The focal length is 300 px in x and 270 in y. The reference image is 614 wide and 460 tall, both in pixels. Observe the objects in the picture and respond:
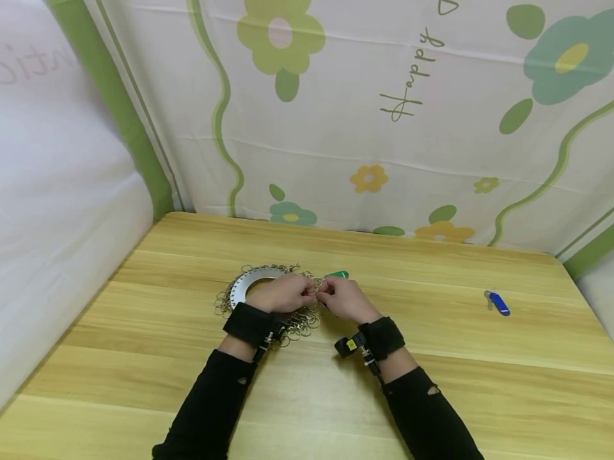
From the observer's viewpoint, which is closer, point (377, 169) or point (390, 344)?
point (390, 344)

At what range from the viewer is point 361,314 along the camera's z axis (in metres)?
0.450

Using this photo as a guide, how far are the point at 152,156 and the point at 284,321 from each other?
467 mm

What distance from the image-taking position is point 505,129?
0.481 m

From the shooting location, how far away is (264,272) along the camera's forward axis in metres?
0.621

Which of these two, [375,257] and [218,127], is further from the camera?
[375,257]

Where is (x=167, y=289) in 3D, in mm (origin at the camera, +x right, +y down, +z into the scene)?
(-275, 130, 609)

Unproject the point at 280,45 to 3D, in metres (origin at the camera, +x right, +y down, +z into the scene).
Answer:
(-0.038, -0.296, 0.433)

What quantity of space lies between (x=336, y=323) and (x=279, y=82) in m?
0.474

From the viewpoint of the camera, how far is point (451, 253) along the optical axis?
0.693 m

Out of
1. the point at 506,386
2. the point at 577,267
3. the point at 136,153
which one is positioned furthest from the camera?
the point at 577,267

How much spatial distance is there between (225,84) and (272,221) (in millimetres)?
357

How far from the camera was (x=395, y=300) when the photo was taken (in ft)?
1.994

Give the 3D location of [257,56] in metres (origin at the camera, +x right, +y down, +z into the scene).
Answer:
(-0.074, -0.290, 0.456)

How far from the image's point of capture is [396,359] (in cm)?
41.6

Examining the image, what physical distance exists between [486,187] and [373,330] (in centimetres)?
40.4

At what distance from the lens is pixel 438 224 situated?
688 millimetres

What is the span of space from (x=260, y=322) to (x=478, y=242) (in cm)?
59.4

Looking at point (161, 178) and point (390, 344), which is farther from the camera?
point (161, 178)

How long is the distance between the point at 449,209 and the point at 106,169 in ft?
2.196

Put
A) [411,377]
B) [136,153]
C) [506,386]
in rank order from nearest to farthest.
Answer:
[411,377] < [506,386] < [136,153]

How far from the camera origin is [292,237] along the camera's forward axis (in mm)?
729

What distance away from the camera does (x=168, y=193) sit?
75.0cm
